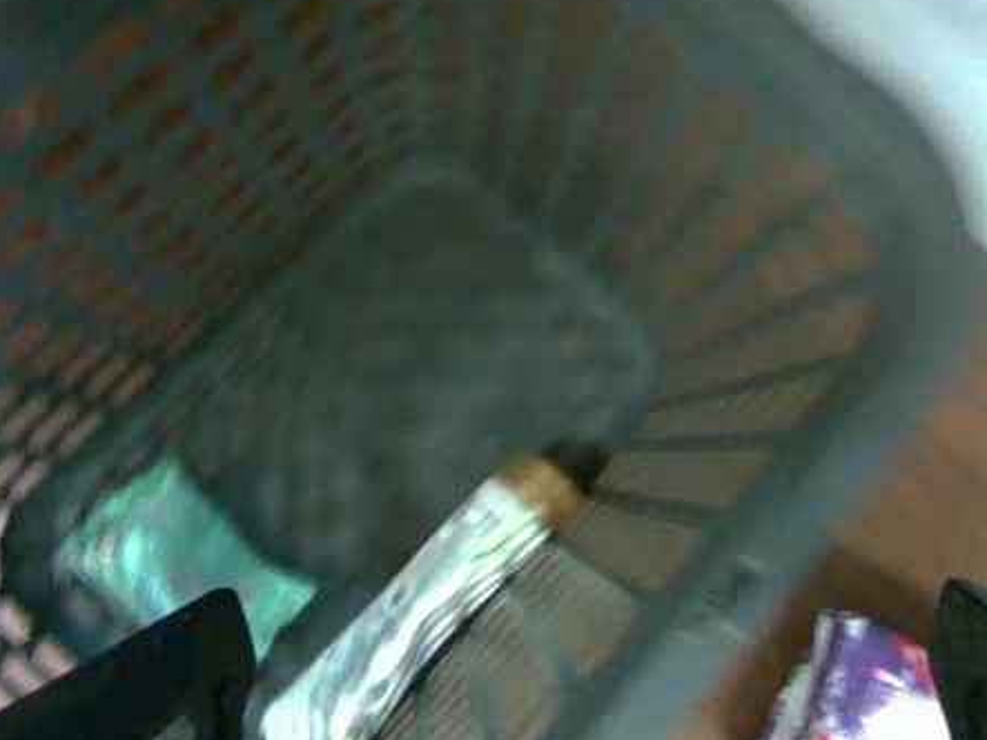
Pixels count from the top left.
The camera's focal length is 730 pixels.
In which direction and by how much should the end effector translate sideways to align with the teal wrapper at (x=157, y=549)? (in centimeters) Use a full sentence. Measured left/right from the fingertips, the teal wrapper at (x=157, y=549) sits 24.7 centimeters to the left.
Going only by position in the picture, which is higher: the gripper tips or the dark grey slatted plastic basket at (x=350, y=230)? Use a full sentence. In the picture, the dark grey slatted plastic basket at (x=350, y=230) appears higher than the gripper tips.
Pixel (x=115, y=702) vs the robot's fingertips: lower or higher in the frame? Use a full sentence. In the frame, pixel (x=115, y=702) appears lower than the robot's fingertips.
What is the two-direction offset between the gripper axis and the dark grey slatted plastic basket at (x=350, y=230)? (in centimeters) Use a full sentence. In the gripper frame, pointing the fingers straight at the dark grey slatted plastic basket at (x=350, y=230) calls for a shift of 15.8 centimeters to the left and 5.0 centimeters down.
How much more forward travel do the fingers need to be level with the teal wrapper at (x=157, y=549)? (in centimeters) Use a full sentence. Depth-wise, along the approach, the teal wrapper at (x=157, y=549) lies in front of the fingers by 24.6 centimeters.
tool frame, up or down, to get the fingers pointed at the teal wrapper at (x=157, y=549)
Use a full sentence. In the gripper frame, the vertical direction toward the teal wrapper at (x=157, y=549) is down.
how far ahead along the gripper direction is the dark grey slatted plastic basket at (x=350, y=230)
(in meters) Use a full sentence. The forward distance from the fingertips along the gripper's axis to the dark grey slatted plastic basket at (x=350, y=230) is 0.380 meters.
